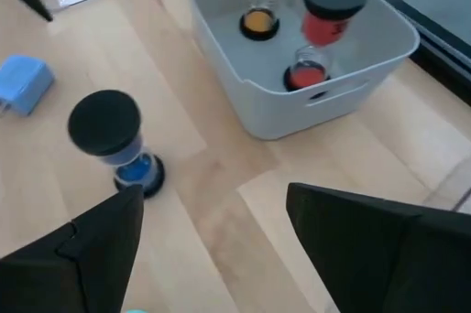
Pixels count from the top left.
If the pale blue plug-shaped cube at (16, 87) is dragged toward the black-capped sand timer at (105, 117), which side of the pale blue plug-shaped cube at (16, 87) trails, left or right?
left
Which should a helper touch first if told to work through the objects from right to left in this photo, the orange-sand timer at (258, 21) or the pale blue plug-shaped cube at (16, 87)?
the orange-sand timer
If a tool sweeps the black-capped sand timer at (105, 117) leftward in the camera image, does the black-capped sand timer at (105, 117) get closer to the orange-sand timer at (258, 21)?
no
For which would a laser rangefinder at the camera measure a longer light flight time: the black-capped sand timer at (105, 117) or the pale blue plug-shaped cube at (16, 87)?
the pale blue plug-shaped cube
